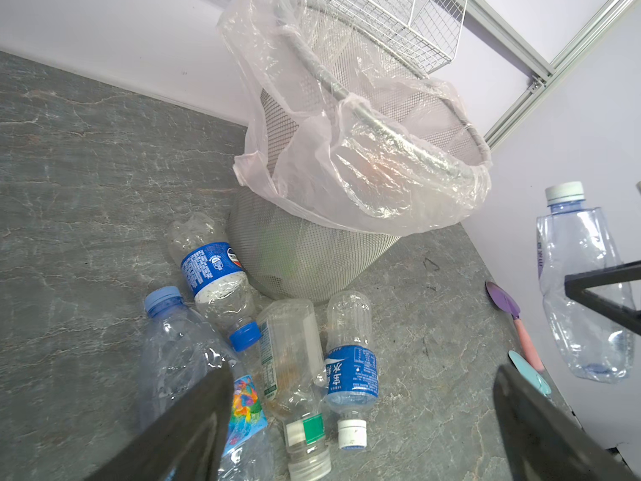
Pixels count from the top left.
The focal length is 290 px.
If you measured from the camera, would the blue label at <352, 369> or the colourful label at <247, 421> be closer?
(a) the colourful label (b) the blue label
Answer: a
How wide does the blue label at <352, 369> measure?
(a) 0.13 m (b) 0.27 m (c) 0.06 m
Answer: c
